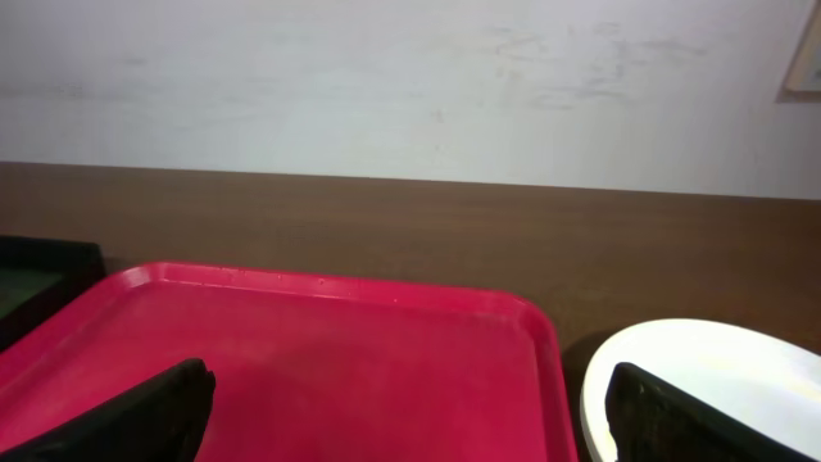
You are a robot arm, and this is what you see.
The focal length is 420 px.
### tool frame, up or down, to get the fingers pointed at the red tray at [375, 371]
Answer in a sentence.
Go down.

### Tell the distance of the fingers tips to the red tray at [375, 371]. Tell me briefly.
About 0.226 m from the red tray.

